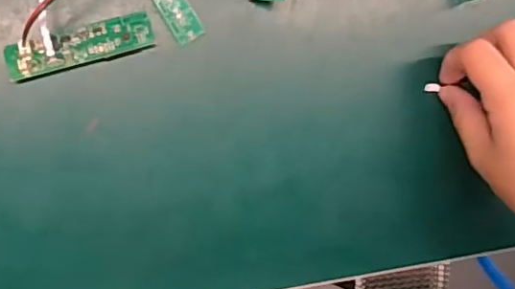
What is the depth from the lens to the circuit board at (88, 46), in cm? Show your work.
Edge pixels: (7, 67), (152, 28)
Physical size across the view ≈ 8.5 cm
Size in the image = √((152 − 7)² + (67 − 28)²) = 150 px
Focal length ≈ 560 px
Depth = focal length × physical size ÷ size in the image = 560 × 8.5 ÷ 150 = 31.7 cm
